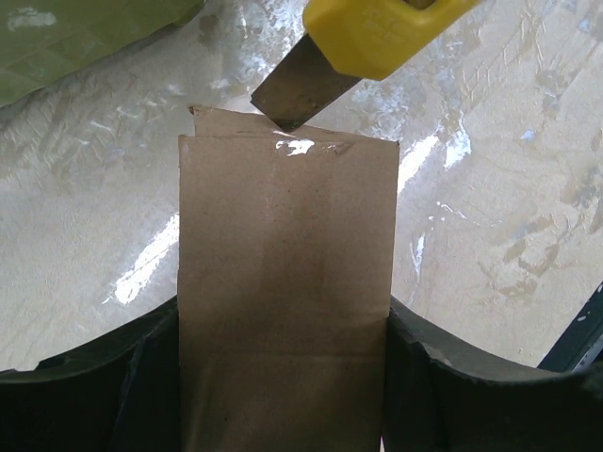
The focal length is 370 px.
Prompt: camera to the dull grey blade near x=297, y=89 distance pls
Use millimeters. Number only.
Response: 87

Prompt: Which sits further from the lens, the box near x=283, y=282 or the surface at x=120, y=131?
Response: surface at x=120, y=131

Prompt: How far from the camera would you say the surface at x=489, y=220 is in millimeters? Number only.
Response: 232

